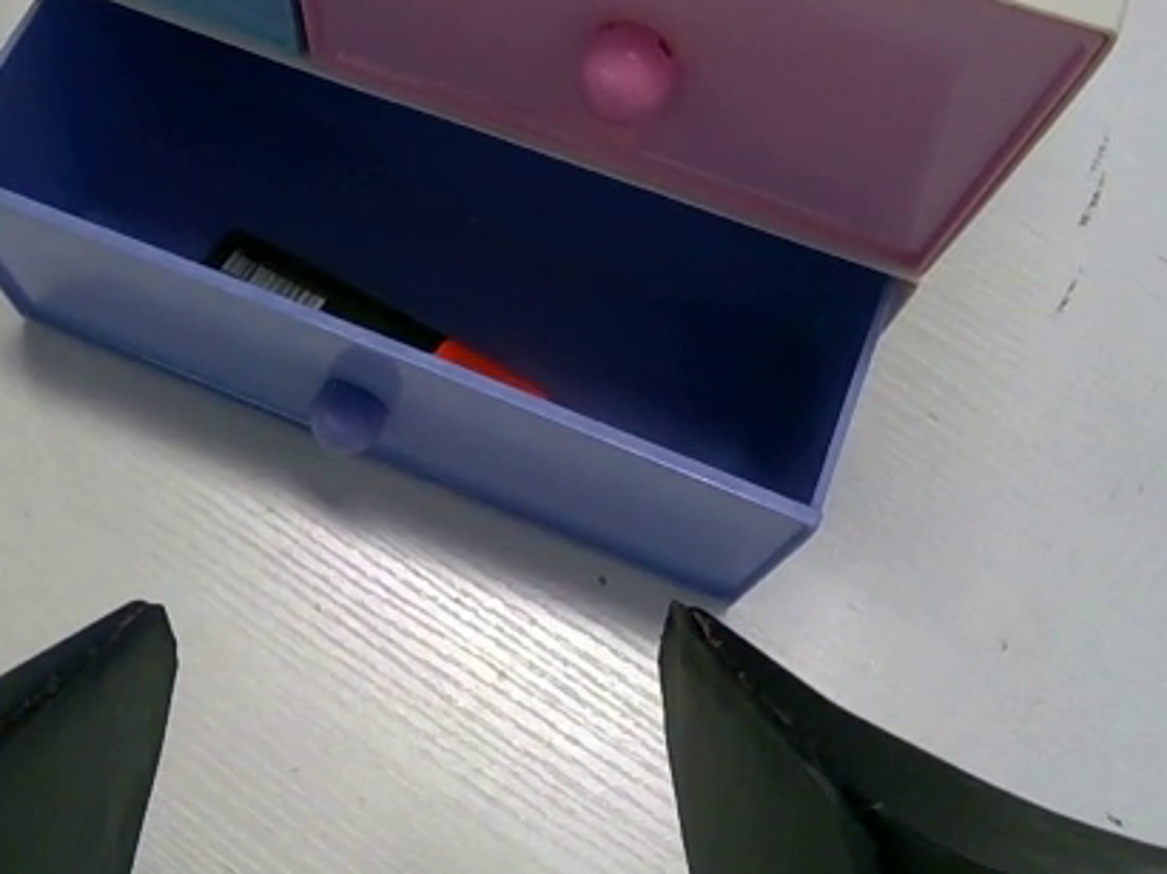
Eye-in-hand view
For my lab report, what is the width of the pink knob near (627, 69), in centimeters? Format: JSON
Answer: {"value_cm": 1.8}
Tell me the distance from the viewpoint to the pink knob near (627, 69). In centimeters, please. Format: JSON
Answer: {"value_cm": 21.5}
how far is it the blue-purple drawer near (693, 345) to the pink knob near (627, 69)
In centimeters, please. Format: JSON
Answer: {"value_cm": 12.7}
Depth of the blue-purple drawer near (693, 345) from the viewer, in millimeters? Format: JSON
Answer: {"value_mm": 330}
